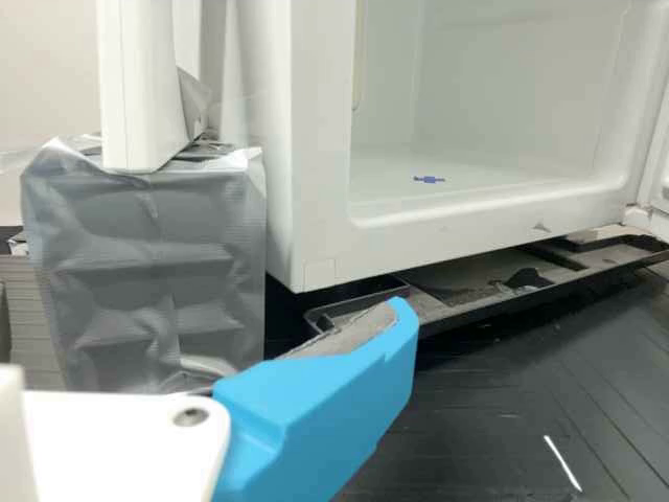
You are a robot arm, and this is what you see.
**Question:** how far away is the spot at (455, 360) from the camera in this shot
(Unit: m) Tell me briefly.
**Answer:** Relative to the camera, the spot at (455, 360) sits at a depth of 0.255 m.

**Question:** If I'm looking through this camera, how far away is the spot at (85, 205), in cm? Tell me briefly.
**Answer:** Relative to the camera, the spot at (85, 205) sits at a depth of 18.6 cm.

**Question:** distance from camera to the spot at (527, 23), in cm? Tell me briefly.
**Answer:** The distance from the camera to the spot at (527, 23) is 39.9 cm.

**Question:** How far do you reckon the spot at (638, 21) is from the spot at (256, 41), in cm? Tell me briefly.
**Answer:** The spot at (638, 21) and the spot at (256, 41) are 28.2 cm apart.

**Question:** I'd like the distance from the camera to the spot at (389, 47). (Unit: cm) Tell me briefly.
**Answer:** In camera coordinates, the spot at (389, 47) has a depth of 49.6 cm.

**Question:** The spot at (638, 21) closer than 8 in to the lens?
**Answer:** nope

